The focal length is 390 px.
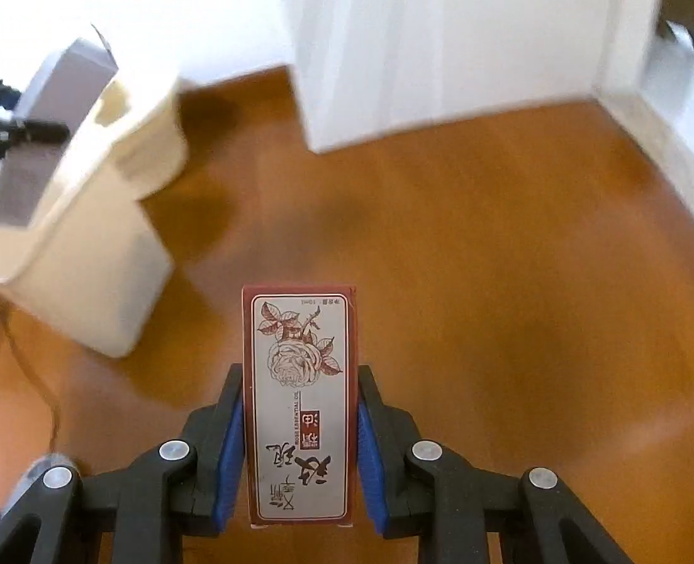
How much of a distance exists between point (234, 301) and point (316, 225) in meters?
0.172

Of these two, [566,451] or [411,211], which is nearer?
[566,451]

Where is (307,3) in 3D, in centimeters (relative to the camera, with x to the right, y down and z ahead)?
(-4.4, -40.1, 45.4)

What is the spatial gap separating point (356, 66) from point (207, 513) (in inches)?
25.31

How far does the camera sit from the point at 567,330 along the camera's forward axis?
462 mm

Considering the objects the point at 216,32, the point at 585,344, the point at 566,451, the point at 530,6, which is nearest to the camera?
the point at 566,451

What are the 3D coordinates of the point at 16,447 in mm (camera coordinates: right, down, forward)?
(-517, 272, 407)

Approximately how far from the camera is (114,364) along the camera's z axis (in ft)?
1.599

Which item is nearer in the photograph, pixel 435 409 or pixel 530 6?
pixel 435 409

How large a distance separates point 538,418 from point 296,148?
0.604m

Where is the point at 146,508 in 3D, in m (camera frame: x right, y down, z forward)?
(-0.036, 0.043, 0.056)

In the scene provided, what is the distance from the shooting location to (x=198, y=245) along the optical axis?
0.594 meters

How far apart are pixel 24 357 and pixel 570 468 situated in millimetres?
845

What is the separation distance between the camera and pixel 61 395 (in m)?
0.460

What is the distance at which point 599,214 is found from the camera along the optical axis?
0.562m

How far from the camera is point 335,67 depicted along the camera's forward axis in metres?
0.556

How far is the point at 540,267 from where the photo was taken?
20.37 inches

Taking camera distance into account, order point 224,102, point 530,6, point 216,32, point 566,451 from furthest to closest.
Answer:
point 224,102
point 216,32
point 530,6
point 566,451

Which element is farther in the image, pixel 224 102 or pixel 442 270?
pixel 224 102

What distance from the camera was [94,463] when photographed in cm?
40.3

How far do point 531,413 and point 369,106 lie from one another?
1.794 ft

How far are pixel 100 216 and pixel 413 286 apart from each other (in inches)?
16.39

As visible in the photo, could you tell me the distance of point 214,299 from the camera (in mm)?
536
